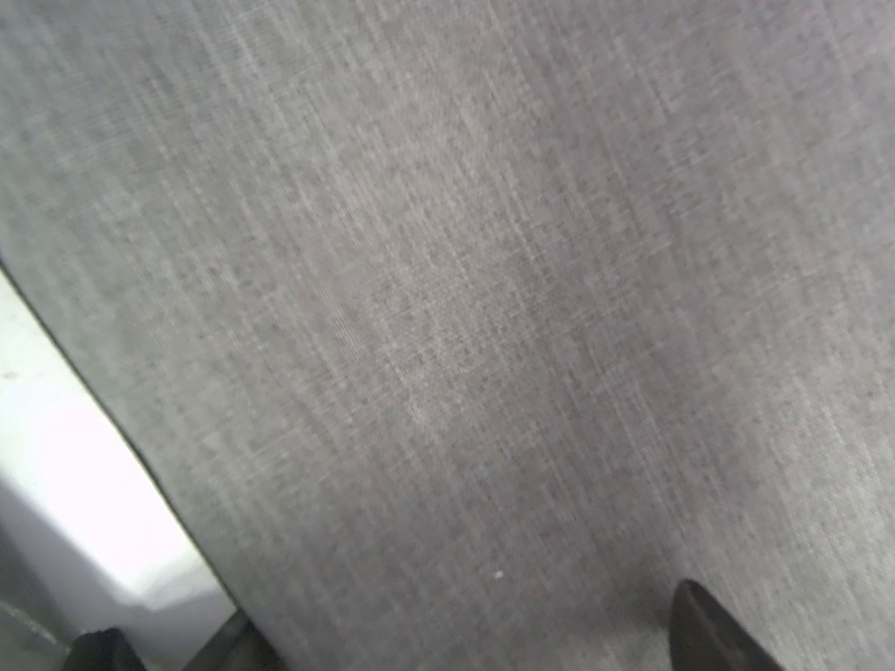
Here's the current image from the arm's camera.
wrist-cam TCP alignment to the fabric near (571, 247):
right: 14 mm / up: 60 mm
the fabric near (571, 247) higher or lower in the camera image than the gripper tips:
higher
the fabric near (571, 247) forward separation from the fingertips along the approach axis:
23 mm
